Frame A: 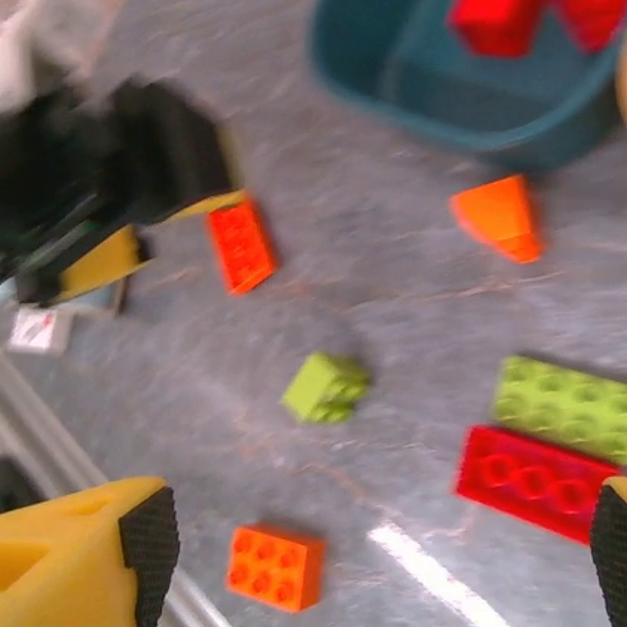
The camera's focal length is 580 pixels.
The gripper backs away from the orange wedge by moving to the left.
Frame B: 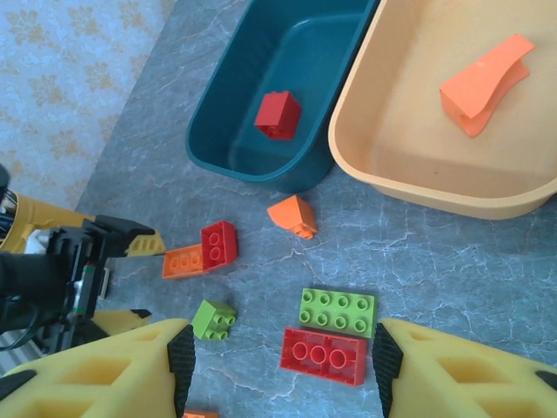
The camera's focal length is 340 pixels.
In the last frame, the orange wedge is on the right.
